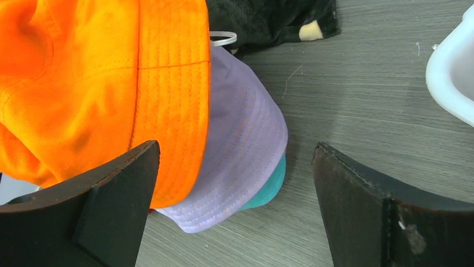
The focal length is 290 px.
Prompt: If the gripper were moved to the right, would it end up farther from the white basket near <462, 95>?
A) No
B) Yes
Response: A)

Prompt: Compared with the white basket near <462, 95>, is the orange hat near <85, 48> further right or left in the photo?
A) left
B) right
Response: A)

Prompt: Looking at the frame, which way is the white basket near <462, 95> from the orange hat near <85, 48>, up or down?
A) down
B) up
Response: A)

